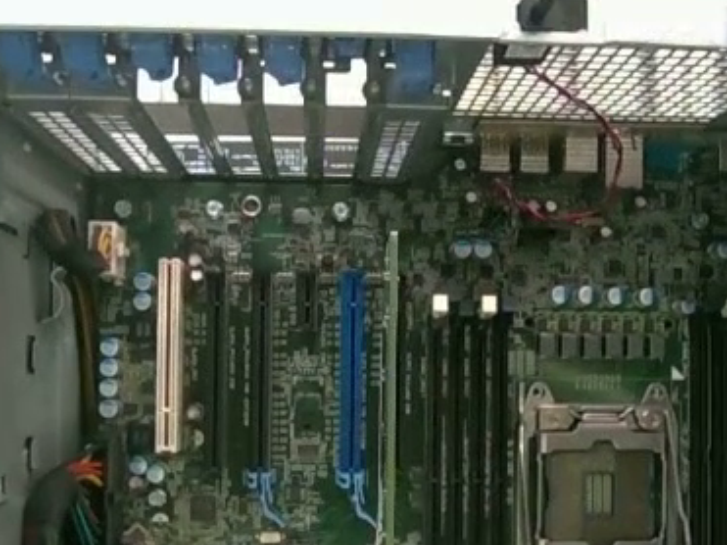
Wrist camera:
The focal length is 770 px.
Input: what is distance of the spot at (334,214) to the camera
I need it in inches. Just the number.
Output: 14.3
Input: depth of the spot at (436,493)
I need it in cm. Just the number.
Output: 34.9
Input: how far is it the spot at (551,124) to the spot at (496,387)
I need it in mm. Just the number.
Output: 119
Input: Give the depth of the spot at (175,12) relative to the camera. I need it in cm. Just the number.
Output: 21.4
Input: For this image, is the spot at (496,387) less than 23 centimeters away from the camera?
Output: no
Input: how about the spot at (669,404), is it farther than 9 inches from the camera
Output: yes
